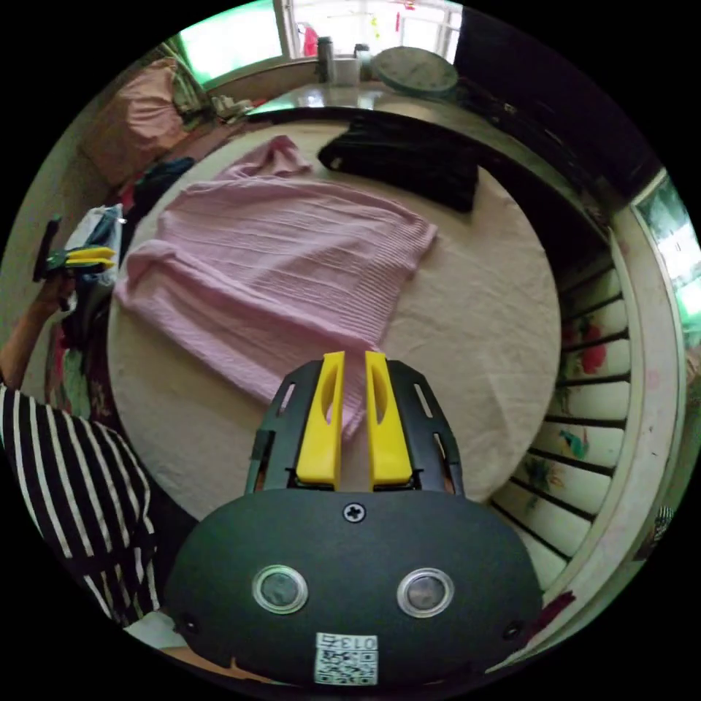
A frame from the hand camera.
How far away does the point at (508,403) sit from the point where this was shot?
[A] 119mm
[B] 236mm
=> B
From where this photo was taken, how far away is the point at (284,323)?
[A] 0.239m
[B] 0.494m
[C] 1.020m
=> A
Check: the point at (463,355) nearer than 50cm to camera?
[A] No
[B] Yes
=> B
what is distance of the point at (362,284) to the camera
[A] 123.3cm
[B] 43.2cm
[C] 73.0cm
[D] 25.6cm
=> D
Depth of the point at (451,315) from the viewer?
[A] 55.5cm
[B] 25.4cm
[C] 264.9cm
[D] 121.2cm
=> B
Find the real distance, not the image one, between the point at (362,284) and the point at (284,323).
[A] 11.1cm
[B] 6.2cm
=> A
